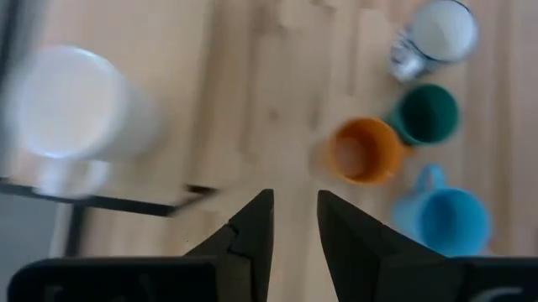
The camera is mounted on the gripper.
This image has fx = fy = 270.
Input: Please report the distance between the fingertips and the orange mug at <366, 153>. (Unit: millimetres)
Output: 342 mm.
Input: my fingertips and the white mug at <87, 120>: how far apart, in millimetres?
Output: 187 mm.
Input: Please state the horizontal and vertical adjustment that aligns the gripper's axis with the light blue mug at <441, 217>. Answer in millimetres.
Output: Right: 242 mm, down: 171 mm.
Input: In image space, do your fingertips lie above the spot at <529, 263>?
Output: Yes.
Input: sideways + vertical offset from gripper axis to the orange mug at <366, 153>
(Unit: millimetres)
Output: Right: 137 mm, down: 89 mm.
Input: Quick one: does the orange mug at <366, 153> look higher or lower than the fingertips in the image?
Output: Higher.
